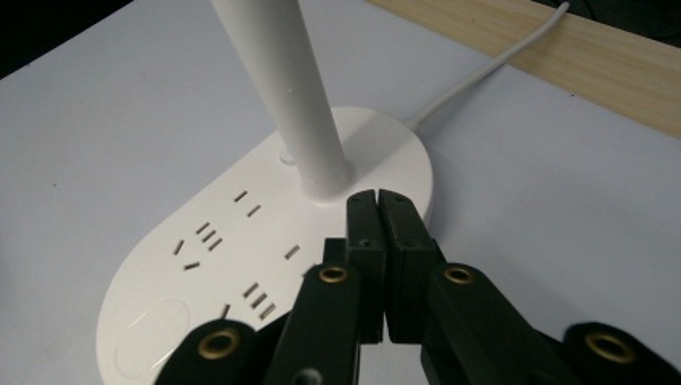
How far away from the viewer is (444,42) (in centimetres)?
25.2

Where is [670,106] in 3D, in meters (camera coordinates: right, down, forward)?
(0.205, -0.053, 0.215)

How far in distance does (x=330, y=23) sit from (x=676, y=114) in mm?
245

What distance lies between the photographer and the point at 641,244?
0.159m

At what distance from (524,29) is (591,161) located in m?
0.139

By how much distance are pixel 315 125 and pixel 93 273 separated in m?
0.177

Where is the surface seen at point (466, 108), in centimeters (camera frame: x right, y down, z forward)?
(8.0, -5.3, 21.9)

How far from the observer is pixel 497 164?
195 mm

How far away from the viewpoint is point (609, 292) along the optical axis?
151mm

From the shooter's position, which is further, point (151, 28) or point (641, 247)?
point (151, 28)

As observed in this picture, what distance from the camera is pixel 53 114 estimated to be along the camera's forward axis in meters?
0.300

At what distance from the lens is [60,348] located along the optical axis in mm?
189

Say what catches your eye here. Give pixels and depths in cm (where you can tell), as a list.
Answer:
- pole [293,97]: 11.5 cm
- white cord [482,76]
- wooden strip [579,56]: 24.7 cm

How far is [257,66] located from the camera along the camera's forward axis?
0.105 m

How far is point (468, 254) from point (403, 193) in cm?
4.7

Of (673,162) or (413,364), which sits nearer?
(413,364)

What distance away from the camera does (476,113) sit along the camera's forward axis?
0.709 feet

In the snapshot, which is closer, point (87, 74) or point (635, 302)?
point (635, 302)
